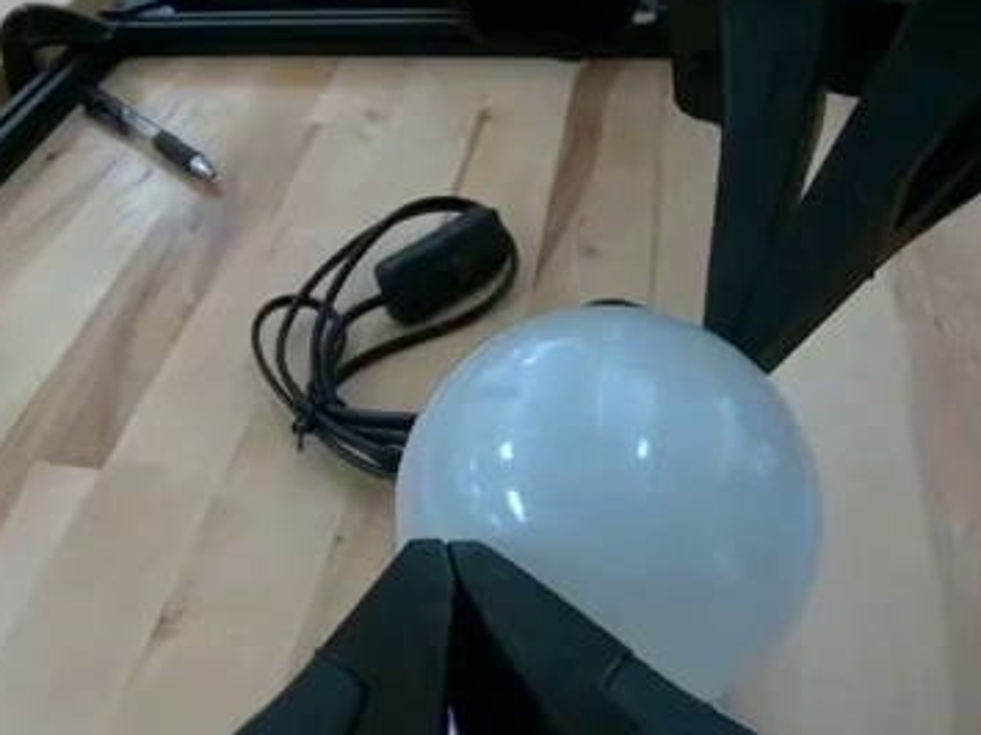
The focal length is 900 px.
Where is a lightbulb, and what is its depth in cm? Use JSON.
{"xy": [609, 454], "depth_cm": 11.2}
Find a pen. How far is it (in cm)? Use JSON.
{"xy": [111, 111], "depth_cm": 50.7}
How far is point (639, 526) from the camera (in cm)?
10.8
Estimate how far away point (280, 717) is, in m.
0.064
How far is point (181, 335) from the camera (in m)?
0.369
